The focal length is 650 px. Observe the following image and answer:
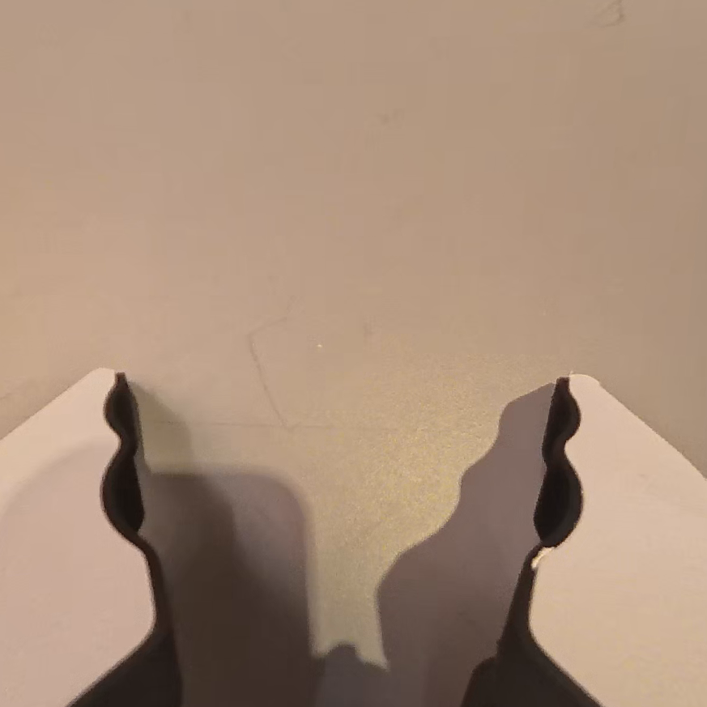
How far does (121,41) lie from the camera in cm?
16.5

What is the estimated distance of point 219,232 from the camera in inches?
5.99

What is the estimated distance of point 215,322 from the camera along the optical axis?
0.480ft

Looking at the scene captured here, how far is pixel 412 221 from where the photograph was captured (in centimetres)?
15.4

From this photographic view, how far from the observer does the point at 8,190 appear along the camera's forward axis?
15.4 cm

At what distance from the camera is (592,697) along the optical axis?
0.205ft

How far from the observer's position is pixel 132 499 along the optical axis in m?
0.100

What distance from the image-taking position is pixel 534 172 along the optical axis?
158mm

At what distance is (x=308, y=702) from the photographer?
0.410ft
